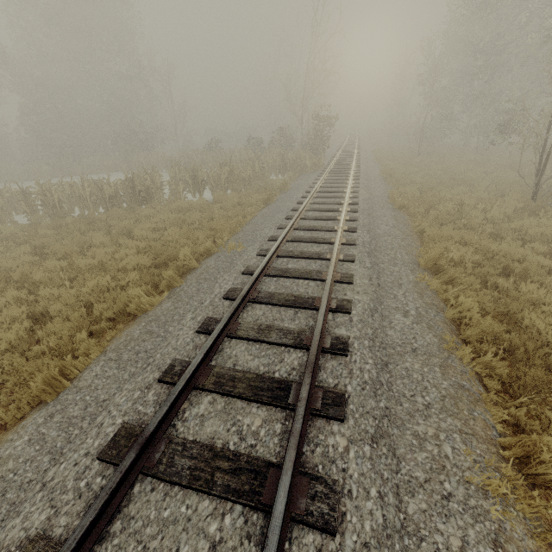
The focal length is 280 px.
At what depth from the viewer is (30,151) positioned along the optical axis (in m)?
31.7

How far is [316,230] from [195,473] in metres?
7.09

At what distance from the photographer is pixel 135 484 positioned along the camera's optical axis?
273cm

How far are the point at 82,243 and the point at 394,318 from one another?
35.6 ft

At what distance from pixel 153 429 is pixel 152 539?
895 millimetres

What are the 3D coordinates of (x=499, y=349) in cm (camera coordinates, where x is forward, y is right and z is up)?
(476, 386, -127)

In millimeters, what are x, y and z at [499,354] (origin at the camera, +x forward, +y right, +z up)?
(4488, 3640, -1283)

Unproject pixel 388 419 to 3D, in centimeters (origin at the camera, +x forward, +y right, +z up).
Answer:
(330, 134, -172)

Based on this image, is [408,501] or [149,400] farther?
[149,400]

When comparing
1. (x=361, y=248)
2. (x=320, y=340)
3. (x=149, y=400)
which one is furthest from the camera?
(x=361, y=248)

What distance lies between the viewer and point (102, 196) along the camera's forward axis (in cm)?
1341

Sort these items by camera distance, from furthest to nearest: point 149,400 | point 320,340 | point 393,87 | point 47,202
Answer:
point 393,87 → point 47,202 → point 320,340 → point 149,400

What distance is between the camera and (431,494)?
264cm

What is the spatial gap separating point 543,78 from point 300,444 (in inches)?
1239

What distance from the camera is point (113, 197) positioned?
13688 millimetres

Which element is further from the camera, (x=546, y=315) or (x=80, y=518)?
(x=546, y=315)

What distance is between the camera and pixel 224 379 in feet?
12.2

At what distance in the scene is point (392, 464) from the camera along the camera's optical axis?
9.43 ft

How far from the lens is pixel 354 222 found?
30.0 feet

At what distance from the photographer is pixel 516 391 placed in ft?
12.7

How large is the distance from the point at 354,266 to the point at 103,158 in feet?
101

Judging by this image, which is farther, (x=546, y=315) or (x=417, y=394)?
(x=546, y=315)
